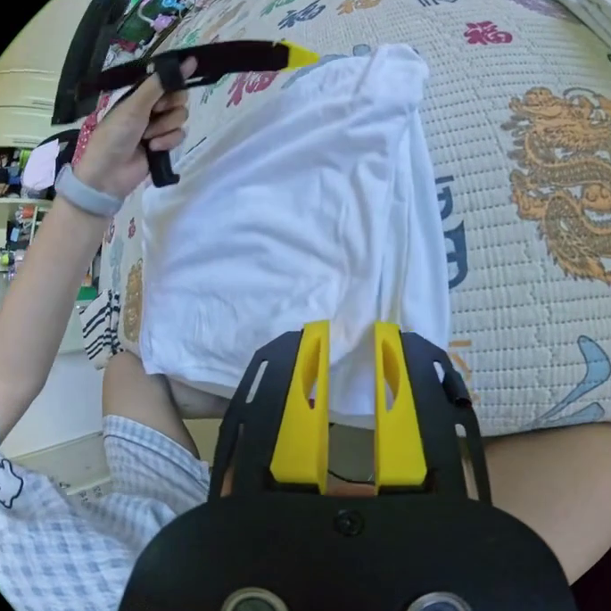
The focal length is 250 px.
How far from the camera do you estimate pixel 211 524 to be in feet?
0.14

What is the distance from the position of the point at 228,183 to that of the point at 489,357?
0.33 meters

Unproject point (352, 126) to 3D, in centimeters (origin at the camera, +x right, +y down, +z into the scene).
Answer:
(3.5, -16.4, 19.5)

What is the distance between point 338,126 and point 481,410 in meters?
0.27

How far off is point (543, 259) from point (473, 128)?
11.7cm

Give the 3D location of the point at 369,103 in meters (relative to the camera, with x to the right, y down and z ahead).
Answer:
(0.049, -0.187, 0.185)

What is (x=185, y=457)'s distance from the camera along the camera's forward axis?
0.34m

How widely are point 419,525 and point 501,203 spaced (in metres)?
0.19

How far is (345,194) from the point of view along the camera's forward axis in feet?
0.65

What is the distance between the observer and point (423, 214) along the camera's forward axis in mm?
164

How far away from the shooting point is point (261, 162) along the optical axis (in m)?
0.26

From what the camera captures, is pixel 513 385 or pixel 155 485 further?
pixel 155 485

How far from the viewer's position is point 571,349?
3.96 inches

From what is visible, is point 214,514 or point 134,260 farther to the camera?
point 134,260

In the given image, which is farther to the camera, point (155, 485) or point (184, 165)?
point (184, 165)

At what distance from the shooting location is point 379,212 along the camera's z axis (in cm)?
17.6

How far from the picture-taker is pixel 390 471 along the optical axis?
5.3cm

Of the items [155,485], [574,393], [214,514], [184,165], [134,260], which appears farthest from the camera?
[134,260]

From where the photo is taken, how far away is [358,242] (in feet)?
0.61

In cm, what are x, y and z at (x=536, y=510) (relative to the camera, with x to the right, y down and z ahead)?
(17.8, 16.4, 9.6)

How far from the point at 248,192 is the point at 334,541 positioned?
0.30m

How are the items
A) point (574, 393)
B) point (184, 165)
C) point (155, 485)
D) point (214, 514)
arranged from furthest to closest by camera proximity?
point (184, 165), point (155, 485), point (574, 393), point (214, 514)
